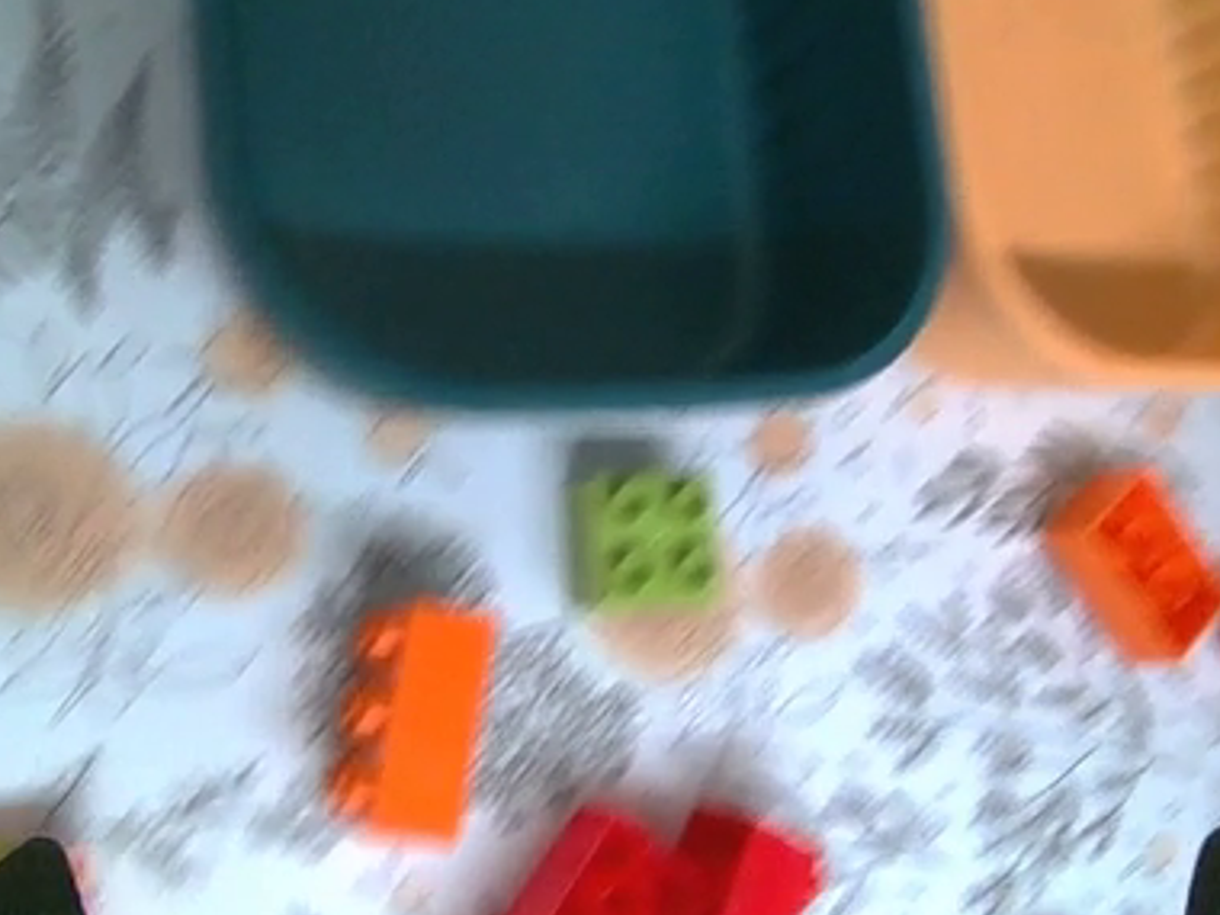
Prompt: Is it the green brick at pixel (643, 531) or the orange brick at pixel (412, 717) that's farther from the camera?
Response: The green brick is further.

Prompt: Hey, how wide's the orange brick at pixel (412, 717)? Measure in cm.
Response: 3.0 cm

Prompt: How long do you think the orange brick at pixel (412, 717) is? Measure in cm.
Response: That's around 4.9 cm.

